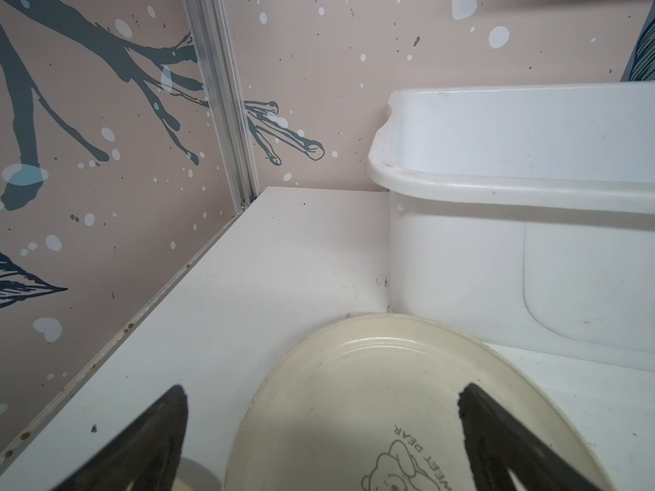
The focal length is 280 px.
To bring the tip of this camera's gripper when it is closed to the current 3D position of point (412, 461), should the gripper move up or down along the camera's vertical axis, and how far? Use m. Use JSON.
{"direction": "down", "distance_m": 0.075}

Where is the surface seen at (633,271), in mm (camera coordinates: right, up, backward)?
(169, -13, -157)

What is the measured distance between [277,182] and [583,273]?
1.511 ft

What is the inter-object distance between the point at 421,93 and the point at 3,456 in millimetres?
559

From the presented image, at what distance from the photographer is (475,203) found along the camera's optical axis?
157 mm

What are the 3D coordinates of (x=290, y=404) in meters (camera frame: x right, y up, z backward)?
(-0.026, -0.103, -0.192)

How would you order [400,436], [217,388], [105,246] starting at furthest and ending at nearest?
[105,246] → [217,388] → [400,436]

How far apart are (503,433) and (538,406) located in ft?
0.47

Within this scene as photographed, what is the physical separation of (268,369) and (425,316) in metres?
0.14

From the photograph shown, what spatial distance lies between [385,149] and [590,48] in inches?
14.37

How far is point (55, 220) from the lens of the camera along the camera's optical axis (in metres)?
0.25

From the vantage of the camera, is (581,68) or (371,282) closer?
(371,282)

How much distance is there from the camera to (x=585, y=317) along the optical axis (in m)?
0.18

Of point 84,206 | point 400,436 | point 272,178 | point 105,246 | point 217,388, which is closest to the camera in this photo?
point 400,436

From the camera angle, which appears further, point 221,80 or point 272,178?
point 272,178

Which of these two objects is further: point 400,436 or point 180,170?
point 180,170

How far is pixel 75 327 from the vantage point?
27.9cm

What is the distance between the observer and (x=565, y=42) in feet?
1.14

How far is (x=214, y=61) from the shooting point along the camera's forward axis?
16.19 inches

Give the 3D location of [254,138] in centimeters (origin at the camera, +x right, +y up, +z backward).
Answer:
(-13.4, 18.3, -49.7)

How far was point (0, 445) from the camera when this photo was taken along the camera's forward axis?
0.761 feet

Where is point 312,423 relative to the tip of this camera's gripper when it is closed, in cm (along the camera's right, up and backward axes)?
(-0.8, -6.4, -9.4)

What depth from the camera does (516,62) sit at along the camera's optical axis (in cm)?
36.7

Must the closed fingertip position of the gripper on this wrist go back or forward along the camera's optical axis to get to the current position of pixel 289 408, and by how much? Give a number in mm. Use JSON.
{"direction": "forward", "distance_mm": 96}

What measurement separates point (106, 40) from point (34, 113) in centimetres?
11.0

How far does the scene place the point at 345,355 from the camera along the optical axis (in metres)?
0.22

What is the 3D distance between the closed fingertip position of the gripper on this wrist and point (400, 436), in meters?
0.12
